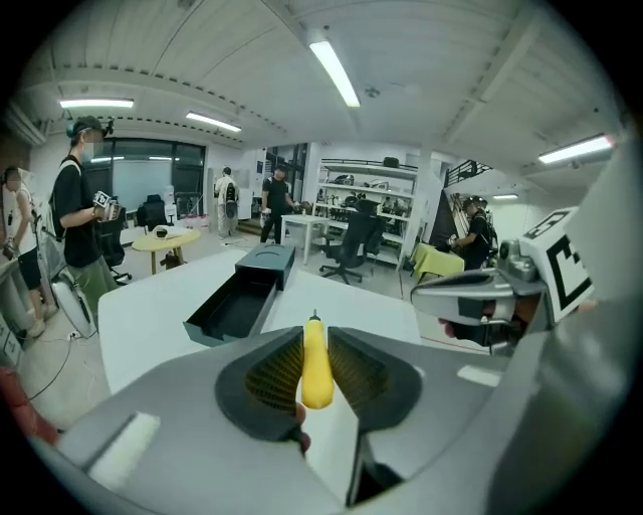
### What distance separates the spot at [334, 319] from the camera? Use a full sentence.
Relative to the camera, the spot at [334, 319] sits at a depth of 0.36 m.

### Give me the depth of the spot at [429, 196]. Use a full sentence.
The z-distance from the camera to the spot at [429, 196] is 4.24 m.

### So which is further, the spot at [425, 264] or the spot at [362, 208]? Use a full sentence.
Seen from the camera, of the spot at [425, 264] and the spot at [362, 208] the further one is the spot at [425, 264].

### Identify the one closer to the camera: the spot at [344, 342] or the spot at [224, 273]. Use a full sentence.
Comparing how far the spot at [344, 342] and the spot at [224, 273] are from the camera, the nearer is the spot at [344, 342].

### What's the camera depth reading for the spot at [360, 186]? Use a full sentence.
Relative to the camera, the spot at [360, 186] sits at a depth of 2.72 m.

